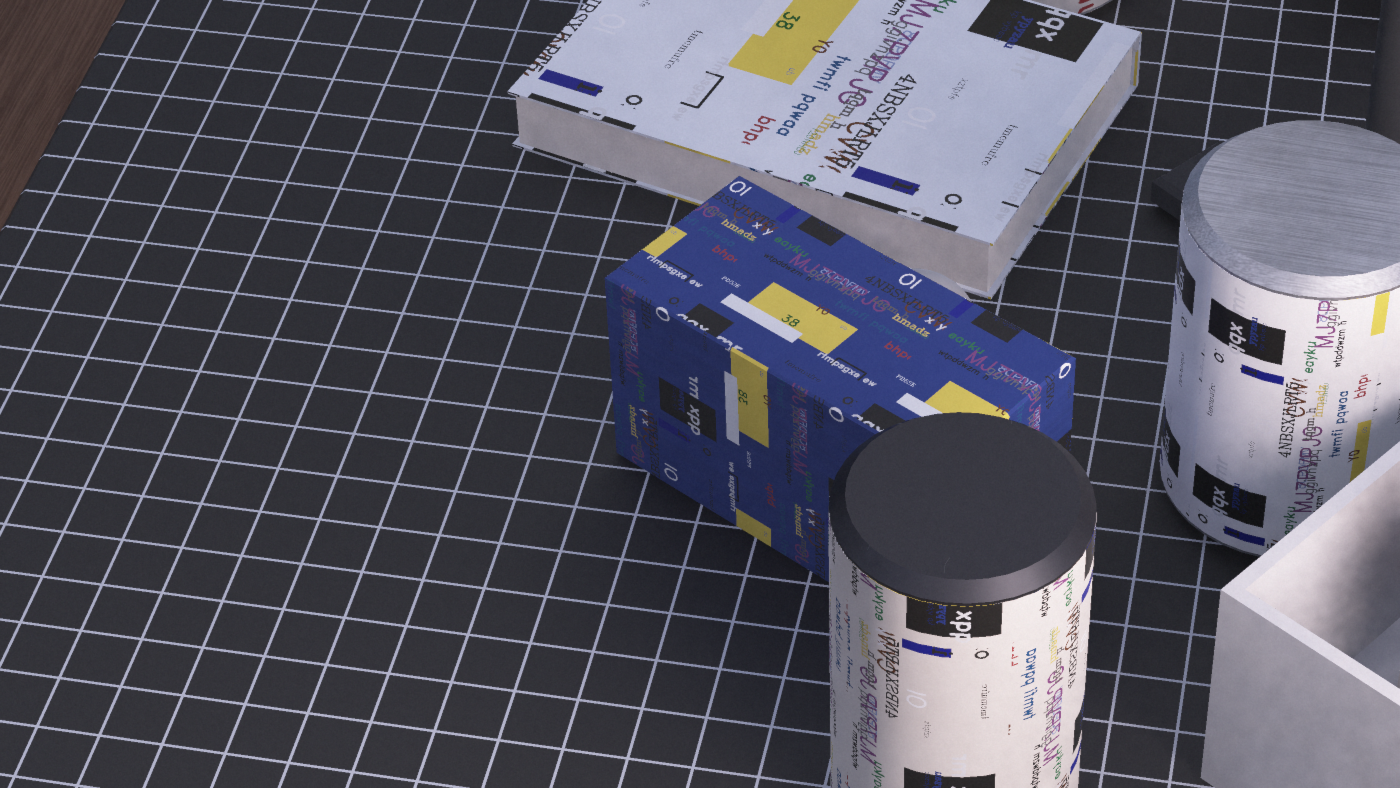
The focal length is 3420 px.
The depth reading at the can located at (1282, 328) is 92.4 cm.
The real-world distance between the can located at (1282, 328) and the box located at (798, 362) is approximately 13.3 cm.
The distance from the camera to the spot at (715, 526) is 100.7 cm.
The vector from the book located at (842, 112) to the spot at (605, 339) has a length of 11.3 cm.
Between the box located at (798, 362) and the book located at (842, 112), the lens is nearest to the box.
